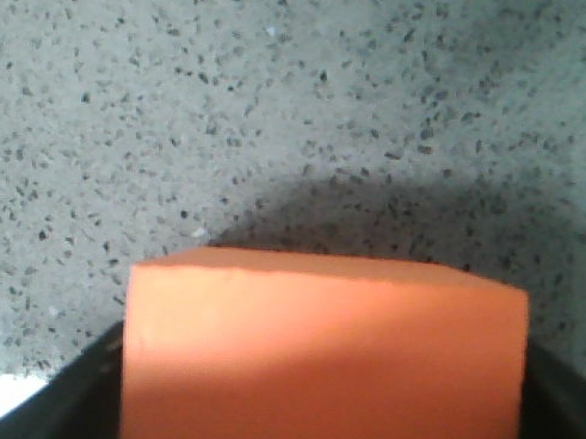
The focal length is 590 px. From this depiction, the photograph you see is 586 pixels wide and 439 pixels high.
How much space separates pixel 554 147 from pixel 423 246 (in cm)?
4.2

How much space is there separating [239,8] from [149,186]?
5.1cm

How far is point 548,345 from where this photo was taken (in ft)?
0.482

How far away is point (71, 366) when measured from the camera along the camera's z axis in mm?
92

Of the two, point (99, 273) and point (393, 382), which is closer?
point (393, 382)

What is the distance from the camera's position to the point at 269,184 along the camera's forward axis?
149 millimetres

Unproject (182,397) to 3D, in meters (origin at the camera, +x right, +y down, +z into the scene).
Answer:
(-0.016, 0.025, 0.086)

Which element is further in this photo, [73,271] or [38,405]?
[73,271]

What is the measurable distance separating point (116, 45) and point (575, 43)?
0.118 m

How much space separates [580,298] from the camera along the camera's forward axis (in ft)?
0.483

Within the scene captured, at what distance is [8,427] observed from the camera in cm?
7.9

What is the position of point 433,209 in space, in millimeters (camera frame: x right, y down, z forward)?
(36, -3, 148)

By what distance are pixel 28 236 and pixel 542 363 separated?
121 millimetres

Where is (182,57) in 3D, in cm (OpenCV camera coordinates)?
(-2.8, -4.1, 15.0)

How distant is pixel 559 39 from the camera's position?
14.9cm

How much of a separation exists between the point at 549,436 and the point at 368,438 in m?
0.025

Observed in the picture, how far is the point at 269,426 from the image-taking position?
8.5cm

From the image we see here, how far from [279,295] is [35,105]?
0.098 m

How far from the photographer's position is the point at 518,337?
0.086 m

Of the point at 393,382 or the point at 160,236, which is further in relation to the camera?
the point at 160,236

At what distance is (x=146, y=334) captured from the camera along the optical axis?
86mm
